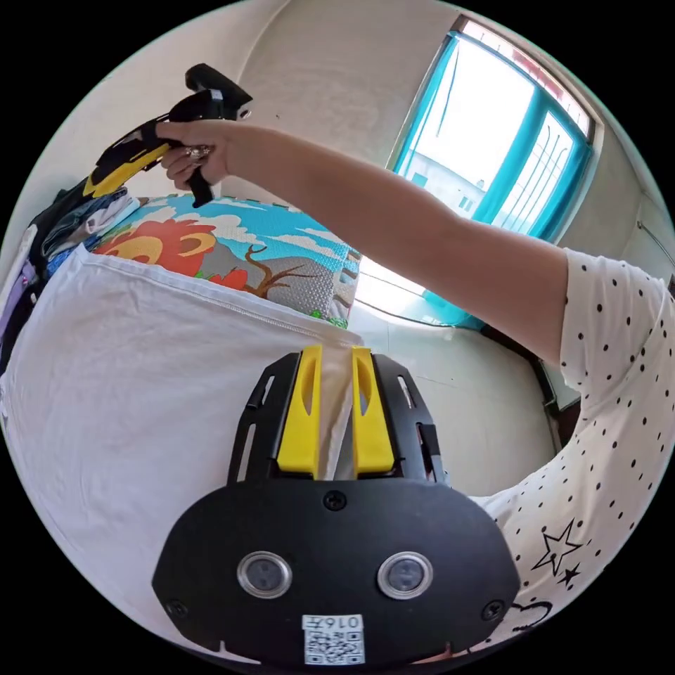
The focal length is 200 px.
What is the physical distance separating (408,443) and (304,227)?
465 millimetres

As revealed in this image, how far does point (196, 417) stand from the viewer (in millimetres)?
143

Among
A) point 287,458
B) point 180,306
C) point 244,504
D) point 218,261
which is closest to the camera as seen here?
point 244,504

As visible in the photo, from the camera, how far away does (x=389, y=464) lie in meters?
0.060

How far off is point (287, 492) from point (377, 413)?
0.154ft

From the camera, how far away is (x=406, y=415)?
3.04 inches

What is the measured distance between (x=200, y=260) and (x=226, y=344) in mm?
183

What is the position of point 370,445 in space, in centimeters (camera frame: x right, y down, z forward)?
(1.1, 3.7, 6.7)

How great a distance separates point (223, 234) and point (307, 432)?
1.329 feet

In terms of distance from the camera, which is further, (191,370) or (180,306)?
(180,306)

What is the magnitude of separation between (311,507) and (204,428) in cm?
14.8

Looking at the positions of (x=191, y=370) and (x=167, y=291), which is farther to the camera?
(x=167, y=291)

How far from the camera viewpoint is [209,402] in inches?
6.07

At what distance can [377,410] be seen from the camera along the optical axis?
0.263 feet

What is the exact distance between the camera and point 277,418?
0.075 metres

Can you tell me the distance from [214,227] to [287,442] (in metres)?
0.446

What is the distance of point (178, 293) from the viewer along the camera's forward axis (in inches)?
7.99

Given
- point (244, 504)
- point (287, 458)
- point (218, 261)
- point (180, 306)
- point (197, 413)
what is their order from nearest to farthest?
point (244, 504), point (287, 458), point (197, 413), point (180, 306), point (218, 261)

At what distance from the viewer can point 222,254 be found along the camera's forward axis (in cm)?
27.7

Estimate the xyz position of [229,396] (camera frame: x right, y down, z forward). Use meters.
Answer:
(-0.101, 0.048, 0.164)

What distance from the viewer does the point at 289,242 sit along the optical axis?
34.5cm

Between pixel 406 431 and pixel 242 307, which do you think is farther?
pixel 242 307

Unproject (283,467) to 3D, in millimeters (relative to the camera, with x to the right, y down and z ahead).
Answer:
(-20, 43, 60)
